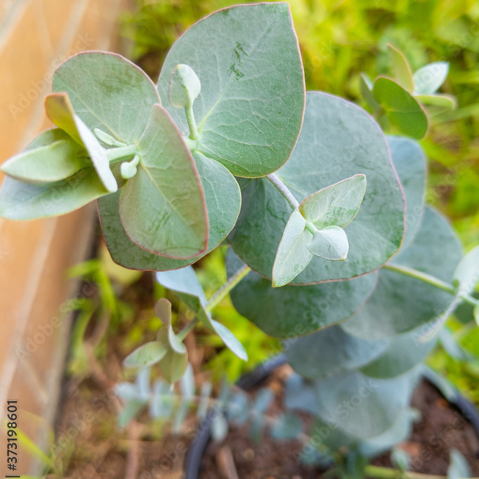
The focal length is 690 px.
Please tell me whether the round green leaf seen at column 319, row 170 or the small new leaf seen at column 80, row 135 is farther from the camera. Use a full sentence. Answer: Between the round green leaf seen at column 319, row 170 and the small new leaf seen at column 80, row 135, the one lying at greater depth is the round green leaf.
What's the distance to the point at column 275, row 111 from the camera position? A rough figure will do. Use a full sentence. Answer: The camera sees the point at column 275, row 111 at a depth of 0.22 m.
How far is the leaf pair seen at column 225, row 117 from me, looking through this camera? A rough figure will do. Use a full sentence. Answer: The leaf pair seen at column 225, row 117 has a depth from the camera of 0.23 m.
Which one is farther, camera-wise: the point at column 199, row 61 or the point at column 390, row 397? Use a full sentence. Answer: Seen from the camera, of the point at column 199, row 61 and the point at column 390, row 397 the further one is the point at column 390, row 397.
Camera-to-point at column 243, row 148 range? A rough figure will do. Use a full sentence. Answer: The camera sees the point at column 243, row 148 at a depth of 0.23 m.
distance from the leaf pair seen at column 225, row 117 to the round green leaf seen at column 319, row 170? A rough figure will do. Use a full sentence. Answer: distance from the leaf pair seen at column 225, row 117 to the round green leaf seen at column 319, row 170 is roughly 0.04 m
